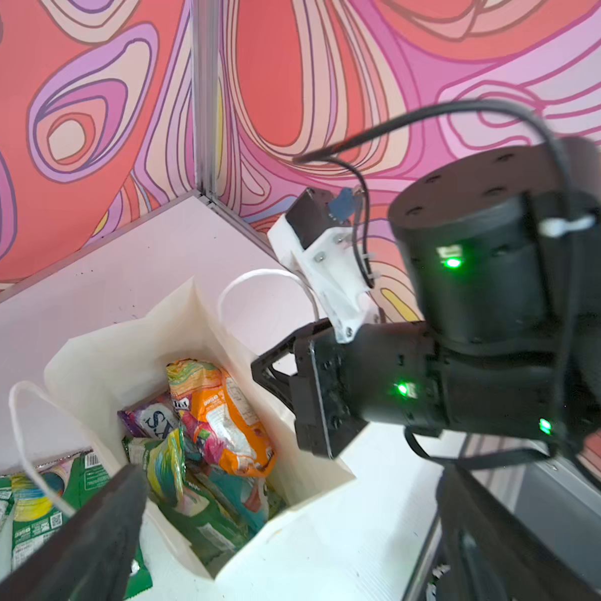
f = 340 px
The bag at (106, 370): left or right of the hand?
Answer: left
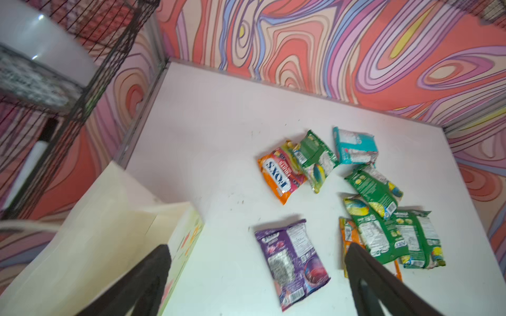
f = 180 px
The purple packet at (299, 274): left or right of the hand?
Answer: right
